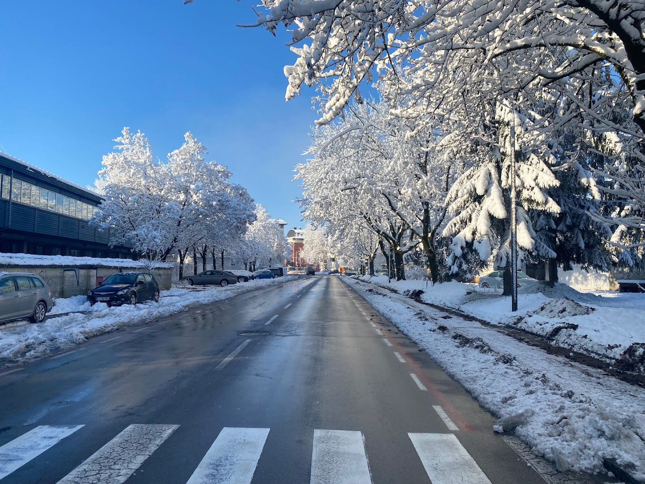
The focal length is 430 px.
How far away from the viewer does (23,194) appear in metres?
27.7

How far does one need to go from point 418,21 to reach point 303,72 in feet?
5.69

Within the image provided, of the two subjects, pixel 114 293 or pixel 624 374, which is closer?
pixel 624 374

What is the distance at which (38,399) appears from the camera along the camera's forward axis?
6172mm

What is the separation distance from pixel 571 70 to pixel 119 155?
38.0 metres

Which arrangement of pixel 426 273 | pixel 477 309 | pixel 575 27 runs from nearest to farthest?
pixel 575 27, pixel 477 309, pixel 426 273

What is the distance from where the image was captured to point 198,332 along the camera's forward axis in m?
12.4

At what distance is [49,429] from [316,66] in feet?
19.1

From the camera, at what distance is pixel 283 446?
4.58 meters

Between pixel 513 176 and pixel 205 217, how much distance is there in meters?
26.6

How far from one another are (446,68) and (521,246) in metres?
11.1

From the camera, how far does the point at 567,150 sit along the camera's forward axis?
19344mm

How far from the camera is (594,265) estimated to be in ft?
68.0

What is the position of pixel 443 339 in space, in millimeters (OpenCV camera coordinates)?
(3104, 2507, 11023)

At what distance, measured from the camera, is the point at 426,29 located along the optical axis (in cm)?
792

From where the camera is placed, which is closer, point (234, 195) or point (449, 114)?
point (449, 114)

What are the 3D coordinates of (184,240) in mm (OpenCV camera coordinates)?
(-12142, -138, 37938)

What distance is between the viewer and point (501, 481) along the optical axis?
393 cm

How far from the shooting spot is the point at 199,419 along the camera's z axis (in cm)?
531

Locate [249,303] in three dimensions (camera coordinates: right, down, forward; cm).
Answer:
(-386, 326, 2280)

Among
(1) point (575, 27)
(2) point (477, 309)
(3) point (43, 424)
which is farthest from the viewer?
(2) point (477, 309)

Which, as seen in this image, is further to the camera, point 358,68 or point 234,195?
point 234,195

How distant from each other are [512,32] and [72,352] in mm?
10941
